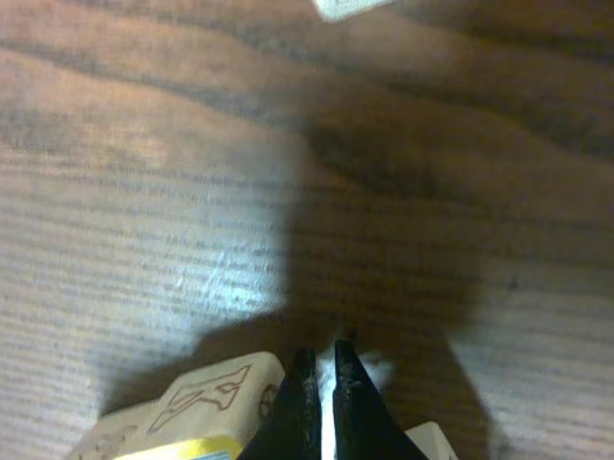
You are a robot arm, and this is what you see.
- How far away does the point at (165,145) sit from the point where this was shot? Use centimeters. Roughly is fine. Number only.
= 10
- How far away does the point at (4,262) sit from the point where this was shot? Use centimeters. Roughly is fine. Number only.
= 11
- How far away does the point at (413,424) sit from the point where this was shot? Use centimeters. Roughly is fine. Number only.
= 10
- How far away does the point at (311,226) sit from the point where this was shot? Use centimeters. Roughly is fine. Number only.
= 10
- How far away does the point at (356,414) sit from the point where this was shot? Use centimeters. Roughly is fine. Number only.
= 6
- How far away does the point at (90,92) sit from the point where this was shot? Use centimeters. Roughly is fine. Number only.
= 10
